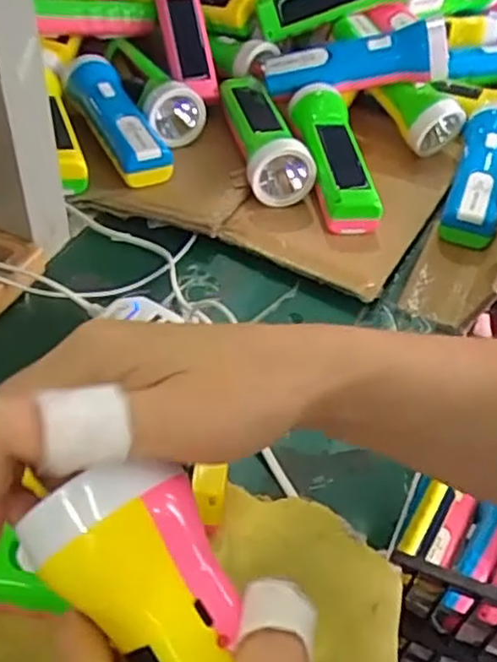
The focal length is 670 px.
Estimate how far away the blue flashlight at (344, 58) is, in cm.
60.6
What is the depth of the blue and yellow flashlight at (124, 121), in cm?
58.3
